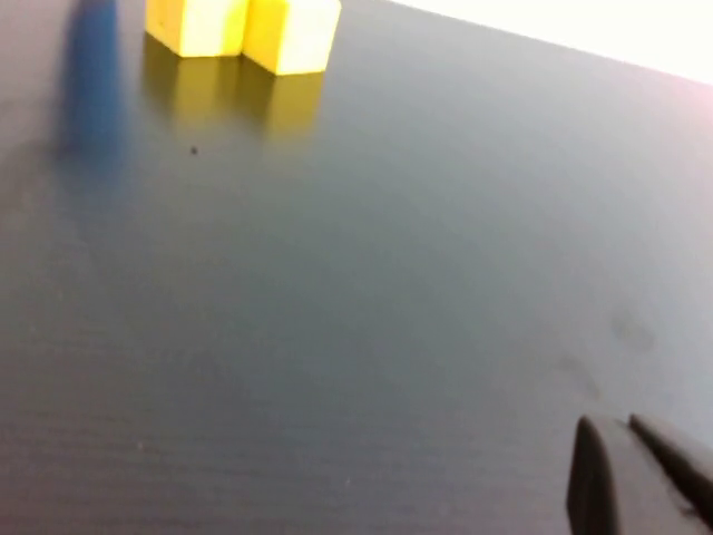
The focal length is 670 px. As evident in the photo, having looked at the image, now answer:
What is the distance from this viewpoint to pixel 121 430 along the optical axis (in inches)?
5.90

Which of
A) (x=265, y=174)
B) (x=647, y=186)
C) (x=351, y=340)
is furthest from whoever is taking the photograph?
(x=647, y=186)

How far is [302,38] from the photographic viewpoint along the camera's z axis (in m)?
0.34

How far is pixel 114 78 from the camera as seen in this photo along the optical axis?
28.0 centimetres

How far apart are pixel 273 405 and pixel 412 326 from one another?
56 millimetres

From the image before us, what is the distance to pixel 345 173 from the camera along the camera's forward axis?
0.27 metres

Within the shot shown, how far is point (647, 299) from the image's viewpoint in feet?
0.83

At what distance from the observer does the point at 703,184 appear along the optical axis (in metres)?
0.36

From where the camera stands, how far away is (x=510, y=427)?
182mm

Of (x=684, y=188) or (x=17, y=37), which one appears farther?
(x=684, y=188)

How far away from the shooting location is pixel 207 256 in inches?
8.03

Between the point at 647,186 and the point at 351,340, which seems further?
the point at 647,186

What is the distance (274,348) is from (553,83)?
0.33 meters

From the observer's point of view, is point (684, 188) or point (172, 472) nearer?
point (172, 472)

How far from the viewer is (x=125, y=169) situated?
9.01 inches

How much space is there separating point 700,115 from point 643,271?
25.2cm

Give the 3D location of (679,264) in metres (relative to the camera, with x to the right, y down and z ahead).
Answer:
(0.138, -0.005, 0.284)

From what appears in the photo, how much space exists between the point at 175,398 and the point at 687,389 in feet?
0.53

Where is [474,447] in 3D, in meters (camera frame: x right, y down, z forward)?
(0.032, 0.044, 0.173)

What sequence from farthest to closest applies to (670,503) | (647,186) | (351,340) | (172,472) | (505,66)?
(505,66) > (647,186) > (351,340) > (172,472) > (670,503)

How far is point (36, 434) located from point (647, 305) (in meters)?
0.21

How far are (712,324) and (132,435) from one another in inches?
8.33

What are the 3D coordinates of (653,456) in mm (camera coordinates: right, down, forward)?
(43, 26, 97)
